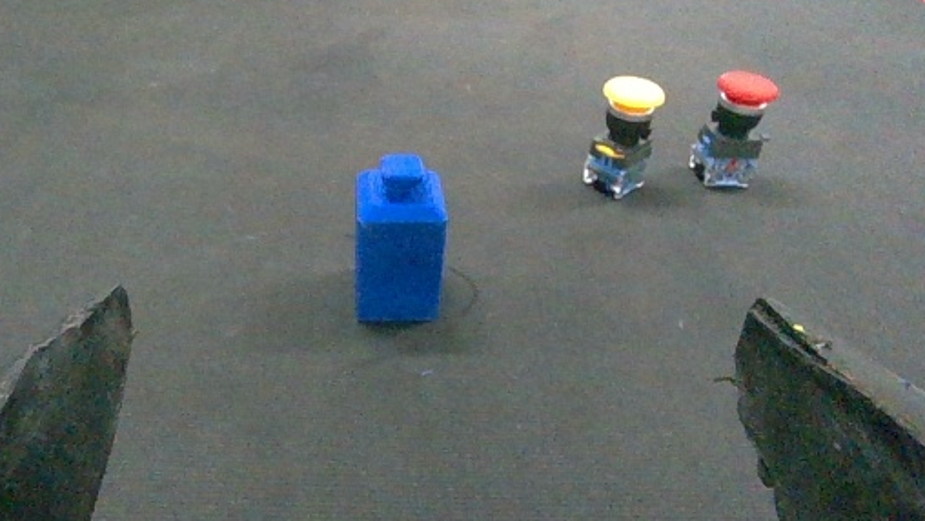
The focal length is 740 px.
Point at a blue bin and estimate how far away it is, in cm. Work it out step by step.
Pixel: (399, 194)
Edges: (401, 155), (401, 321)
Size in pixels = 321 − 155 = 166 px
Real size ≈ 9.2 cm
Depth = focal length × real size / size in pixels = 740 × 9.2 / 166 = 41.0 cm
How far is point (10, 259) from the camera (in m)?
0.443
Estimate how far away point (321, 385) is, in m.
0.366
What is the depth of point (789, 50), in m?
0.776
